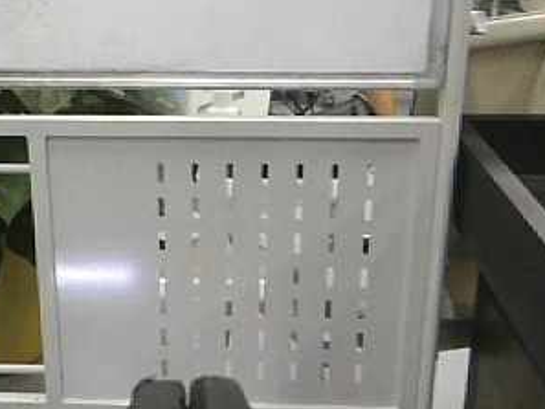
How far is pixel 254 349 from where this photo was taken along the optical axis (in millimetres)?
1101

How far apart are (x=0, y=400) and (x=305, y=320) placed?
39.0 cm

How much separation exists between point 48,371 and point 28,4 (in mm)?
442

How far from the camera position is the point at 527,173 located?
1118 millimetres

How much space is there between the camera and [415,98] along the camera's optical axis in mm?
1029

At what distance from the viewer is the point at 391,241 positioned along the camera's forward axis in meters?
1.055

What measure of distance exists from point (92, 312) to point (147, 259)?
0.099 meters

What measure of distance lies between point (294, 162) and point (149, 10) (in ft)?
0.753

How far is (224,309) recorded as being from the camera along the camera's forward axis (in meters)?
1.080

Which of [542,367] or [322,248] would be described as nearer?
[542,367]

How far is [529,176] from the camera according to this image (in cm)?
111.2

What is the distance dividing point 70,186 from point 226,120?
19.4 cm

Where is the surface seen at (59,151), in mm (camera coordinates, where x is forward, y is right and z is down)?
(998, -238, -59)

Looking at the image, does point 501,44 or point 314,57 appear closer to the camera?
point 314,57

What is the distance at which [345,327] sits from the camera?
109.3 cm

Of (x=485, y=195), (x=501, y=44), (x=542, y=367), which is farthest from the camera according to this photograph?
(x=501, y=44)

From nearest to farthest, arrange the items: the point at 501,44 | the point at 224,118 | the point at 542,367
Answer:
1. the point at 542,367
2. the point at 224,118
3. the point at 501,44

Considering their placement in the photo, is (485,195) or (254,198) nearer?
(485,195)

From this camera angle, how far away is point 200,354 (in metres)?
1.102

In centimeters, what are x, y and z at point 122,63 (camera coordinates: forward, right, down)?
(97.1, -16.2, -15.2)

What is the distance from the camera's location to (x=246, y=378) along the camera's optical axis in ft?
3.658

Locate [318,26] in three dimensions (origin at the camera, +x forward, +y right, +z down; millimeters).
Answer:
(967, 47, -187)

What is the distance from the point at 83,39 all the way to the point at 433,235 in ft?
1.436
